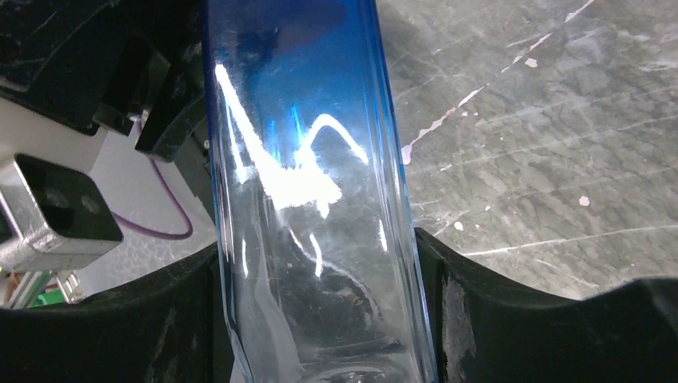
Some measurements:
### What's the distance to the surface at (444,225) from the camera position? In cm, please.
That's 31.0 centimetres.

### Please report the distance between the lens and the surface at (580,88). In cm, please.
Depth: 25.1 centimetres.

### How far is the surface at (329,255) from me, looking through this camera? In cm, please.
Depth: 10.0 centimetres.

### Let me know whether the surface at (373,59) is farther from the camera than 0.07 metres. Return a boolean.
True

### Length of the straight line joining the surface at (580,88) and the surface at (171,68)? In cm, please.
Just about 26.9 centimetres.

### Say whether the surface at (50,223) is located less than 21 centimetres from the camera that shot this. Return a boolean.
True

